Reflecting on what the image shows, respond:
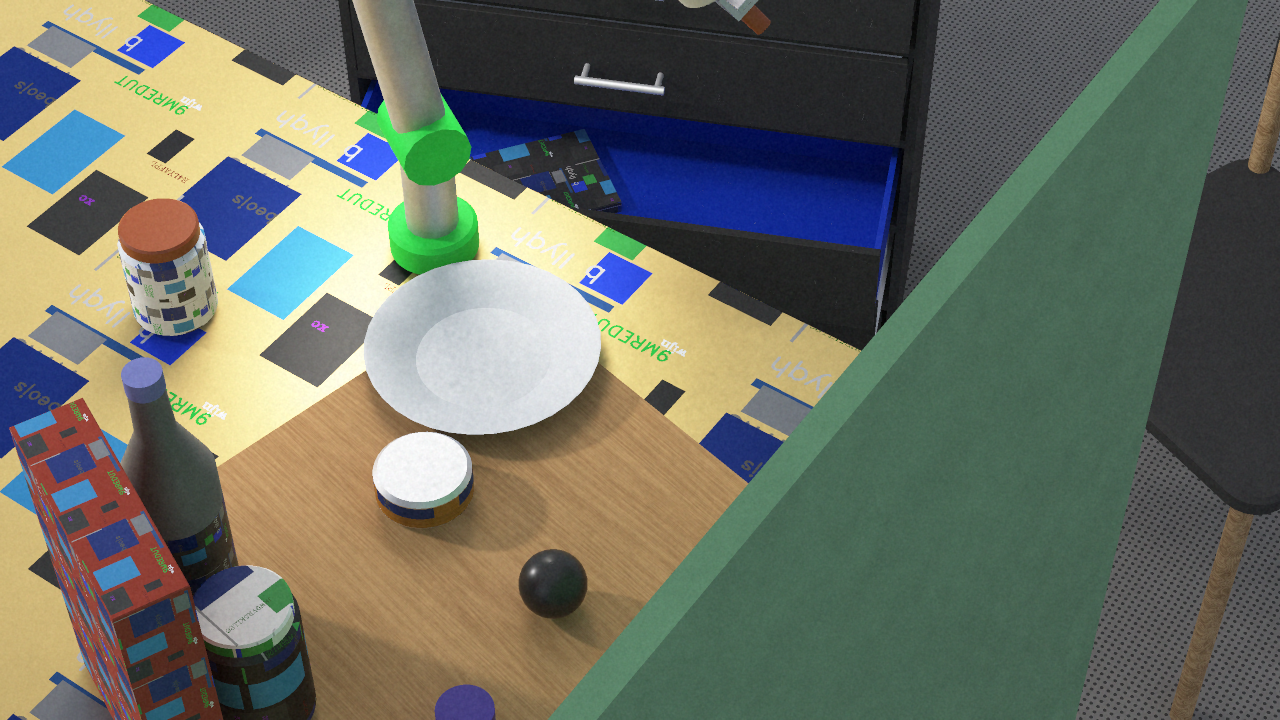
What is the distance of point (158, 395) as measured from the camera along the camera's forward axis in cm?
170.0

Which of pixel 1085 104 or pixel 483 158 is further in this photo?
pixel 483 158

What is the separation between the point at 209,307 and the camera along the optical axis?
2127 millimetres

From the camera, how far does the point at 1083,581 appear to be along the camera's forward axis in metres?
2.03

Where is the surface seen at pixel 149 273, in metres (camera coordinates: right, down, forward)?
(-0.435, -0.077, 2.063)

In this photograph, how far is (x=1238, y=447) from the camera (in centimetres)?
265.7

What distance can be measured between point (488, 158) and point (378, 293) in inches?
40.22

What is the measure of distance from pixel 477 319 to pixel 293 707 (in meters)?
0.47

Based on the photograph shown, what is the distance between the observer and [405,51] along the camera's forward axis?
6.526ft

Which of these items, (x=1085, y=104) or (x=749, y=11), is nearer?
(x=1085, y=104)

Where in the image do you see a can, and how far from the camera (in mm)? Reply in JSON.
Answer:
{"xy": [423, 480], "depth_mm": 1969}

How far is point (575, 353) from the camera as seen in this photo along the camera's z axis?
6.875 feet

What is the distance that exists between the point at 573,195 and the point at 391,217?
0.94 meters

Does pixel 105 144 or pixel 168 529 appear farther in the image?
pixel 105 144

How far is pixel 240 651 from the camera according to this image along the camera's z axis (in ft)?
5.69

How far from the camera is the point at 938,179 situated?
3.62 meters

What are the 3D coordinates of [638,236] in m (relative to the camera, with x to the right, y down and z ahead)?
(-0.002, -0.156, 2.932)

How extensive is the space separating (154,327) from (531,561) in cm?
46.2

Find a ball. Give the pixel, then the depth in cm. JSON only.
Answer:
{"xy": [553, 583], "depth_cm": 187.6}
